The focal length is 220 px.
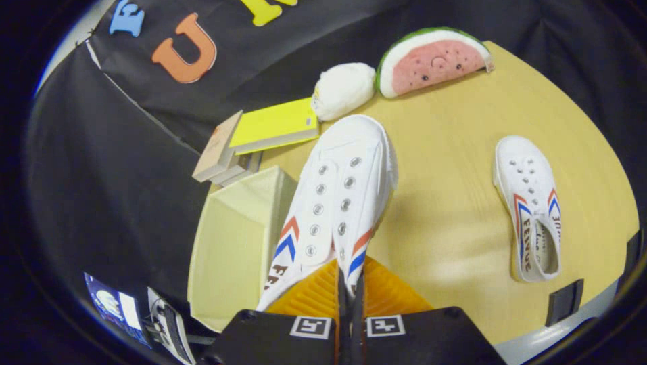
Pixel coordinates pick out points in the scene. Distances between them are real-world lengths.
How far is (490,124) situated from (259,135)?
56.2 centimetres

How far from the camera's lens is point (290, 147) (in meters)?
0.63

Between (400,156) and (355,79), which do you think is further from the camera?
(355,79)

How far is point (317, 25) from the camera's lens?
21.22 inches

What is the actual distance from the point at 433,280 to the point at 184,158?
3.914 ft

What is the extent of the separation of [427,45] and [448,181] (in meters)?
0.34

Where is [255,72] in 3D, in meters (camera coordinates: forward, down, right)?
(0.706, -0.470, -0.275)

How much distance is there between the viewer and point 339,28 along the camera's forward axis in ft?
1.78

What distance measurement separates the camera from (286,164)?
1.940ft

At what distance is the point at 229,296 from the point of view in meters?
0.31

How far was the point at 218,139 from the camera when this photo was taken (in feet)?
2.23

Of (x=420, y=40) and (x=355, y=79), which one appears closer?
(x=420, y=40)

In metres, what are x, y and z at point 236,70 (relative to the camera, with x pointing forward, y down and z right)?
(0.696, -0.486, -0.360)

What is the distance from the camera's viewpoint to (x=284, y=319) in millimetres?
69

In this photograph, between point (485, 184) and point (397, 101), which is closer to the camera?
point (485, 184)

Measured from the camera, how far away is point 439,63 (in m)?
0.36

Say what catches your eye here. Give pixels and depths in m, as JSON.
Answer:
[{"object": "counter", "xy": [452, 189], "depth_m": 0.298}]

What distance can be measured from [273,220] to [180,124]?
1.04 meters
